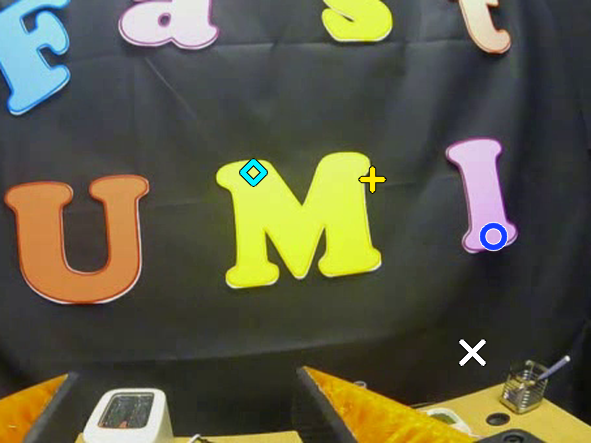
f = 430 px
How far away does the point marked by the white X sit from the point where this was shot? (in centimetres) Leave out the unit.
94.6
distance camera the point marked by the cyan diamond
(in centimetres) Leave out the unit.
82.9
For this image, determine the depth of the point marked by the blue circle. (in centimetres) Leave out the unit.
92.7
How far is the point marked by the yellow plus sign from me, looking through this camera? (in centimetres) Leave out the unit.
90.8
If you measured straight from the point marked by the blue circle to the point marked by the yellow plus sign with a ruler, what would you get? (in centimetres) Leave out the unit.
34.4
